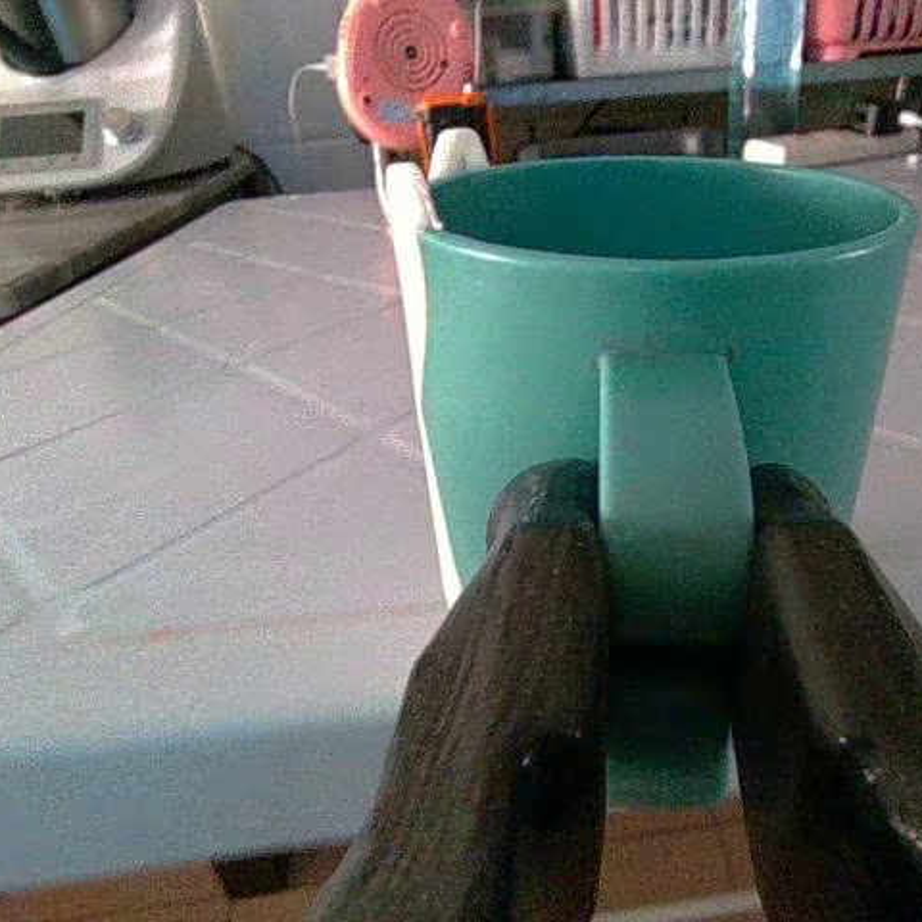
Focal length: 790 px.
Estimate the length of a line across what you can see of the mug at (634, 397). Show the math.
Physical size: about 7.3 cm
Edge pixels: (416, 380), (872, 417)
Size in pixels = sqrt((872 - 416)^2 + (417 - 380)^2) = 457 px
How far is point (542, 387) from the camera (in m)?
0.101
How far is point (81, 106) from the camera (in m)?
0.838
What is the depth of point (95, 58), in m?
0.858
